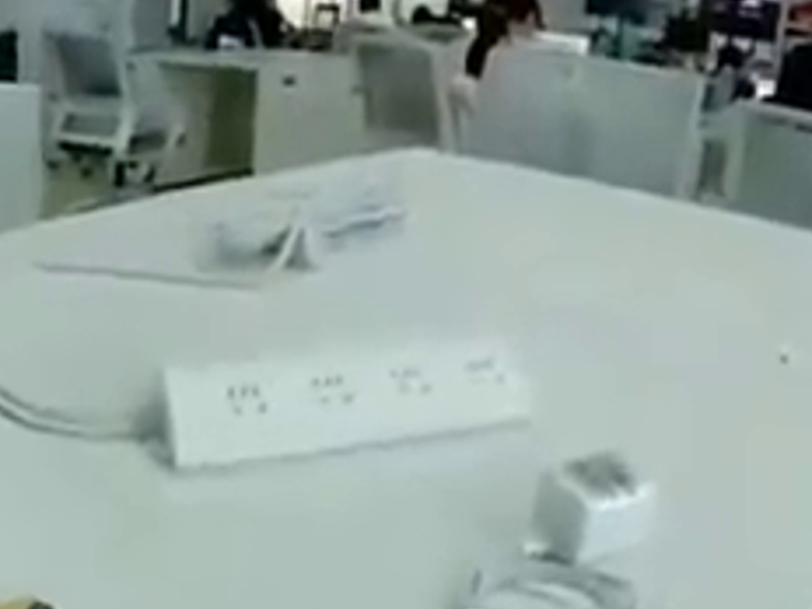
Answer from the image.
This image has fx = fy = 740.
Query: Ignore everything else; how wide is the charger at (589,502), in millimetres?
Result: 55 mm
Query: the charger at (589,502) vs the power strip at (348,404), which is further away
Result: The power strip
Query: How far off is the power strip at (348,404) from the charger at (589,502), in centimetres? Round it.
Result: 14 cm
